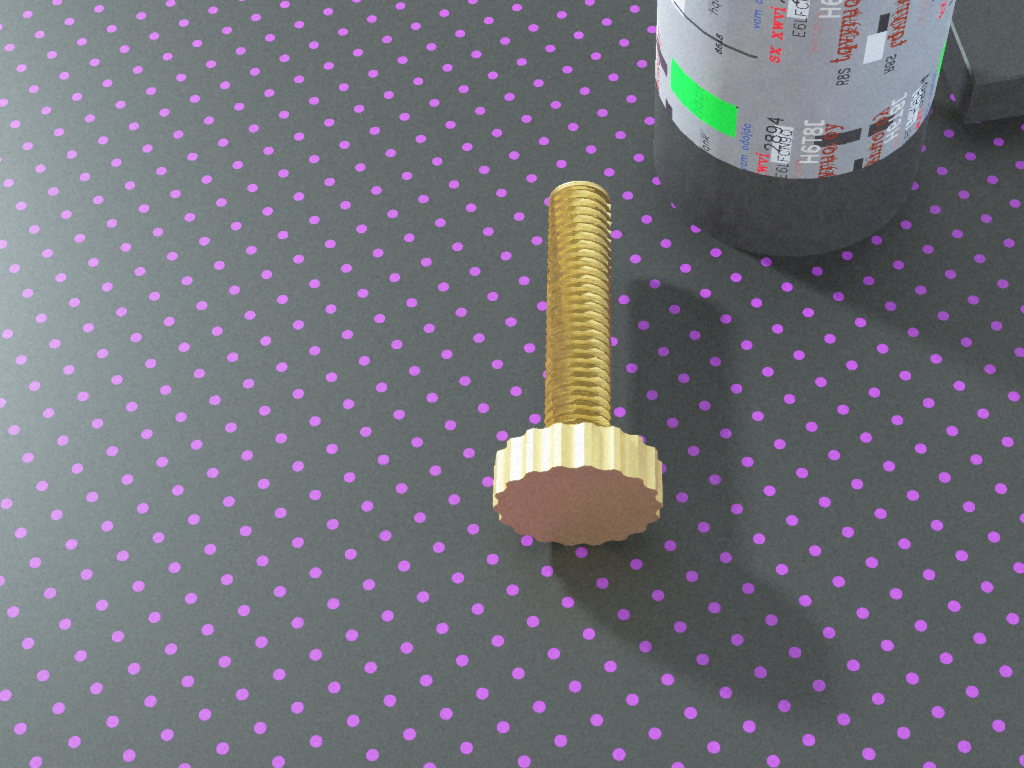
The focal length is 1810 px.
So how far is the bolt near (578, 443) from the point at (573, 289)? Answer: approximately 6.4 centimeters
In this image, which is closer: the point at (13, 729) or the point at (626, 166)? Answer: the point at (13, 729)
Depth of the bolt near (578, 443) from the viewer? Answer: approximately 49.5 centimeters
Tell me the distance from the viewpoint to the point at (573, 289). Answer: approximately 54.2 centimeters
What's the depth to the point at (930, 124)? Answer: approximately 61.0 centimeters
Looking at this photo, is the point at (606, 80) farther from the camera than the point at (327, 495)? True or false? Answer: true
